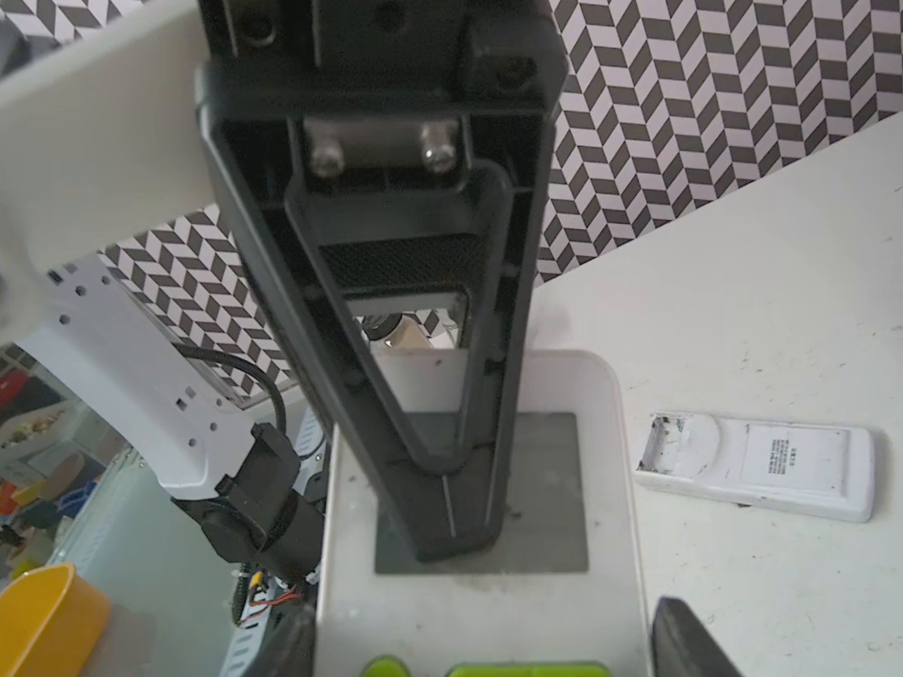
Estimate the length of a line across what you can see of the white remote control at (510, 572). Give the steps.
Actual span ~ 5.5 cm
Edges: (323, 572), (639, 572)
Span in the image = 639 - 323 = 316 px
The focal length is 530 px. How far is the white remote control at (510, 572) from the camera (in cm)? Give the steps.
Depth = focal length * actual span / span in the image = 530 * 5.5 / 316 = 9.2 cm
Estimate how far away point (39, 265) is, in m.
0.124
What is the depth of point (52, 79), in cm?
10.0
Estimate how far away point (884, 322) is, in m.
0.390
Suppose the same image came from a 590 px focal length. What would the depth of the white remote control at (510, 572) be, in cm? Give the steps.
Depth = focal length * actual span / span in the image = 590 * 5.5 / 316 = 10.3 cm
